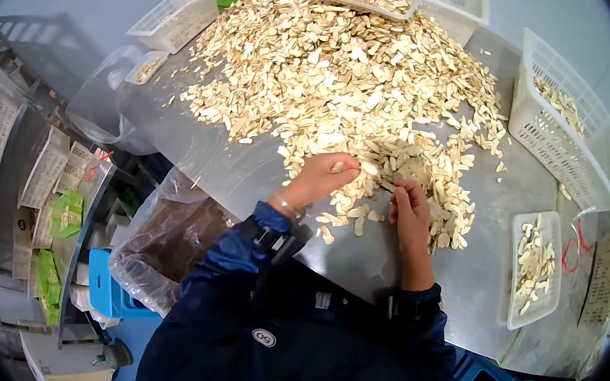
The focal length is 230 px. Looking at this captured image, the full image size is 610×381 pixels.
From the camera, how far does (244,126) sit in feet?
1.811

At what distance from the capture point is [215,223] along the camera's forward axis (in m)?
1.093

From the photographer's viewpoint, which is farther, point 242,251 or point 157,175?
point 157,175

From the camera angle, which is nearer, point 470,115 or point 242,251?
point 242,251

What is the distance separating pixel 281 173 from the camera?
0.508 m

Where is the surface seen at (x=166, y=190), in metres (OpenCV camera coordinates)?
(-0.448, 0.006, 0.648)

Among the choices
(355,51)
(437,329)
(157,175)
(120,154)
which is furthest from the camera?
(120,154)

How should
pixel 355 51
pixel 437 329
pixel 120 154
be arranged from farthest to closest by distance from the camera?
pixel 120 154 > pixel 355 51 > pixel 437 329

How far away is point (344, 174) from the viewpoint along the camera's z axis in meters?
0.378

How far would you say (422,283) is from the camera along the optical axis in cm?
32.7

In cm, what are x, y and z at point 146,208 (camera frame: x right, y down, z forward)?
(-51.5, 6.7, 62.0)

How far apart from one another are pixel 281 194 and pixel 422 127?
37.9 centimetres

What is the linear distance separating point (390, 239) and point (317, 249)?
0.480 ft

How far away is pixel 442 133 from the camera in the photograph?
47.6 centimetres

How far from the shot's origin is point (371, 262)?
0.420 m

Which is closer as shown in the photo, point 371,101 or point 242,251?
point 242,251

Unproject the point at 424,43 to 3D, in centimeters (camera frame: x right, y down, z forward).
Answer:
(29.6, -35.3, 41.9)

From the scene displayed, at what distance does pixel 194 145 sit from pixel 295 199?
1.294ft

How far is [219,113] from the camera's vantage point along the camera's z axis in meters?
0.596

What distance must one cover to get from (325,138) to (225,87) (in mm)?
373

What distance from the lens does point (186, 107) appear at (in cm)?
65.3

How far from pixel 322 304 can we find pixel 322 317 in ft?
0.236

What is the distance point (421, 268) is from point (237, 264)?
0.997ft
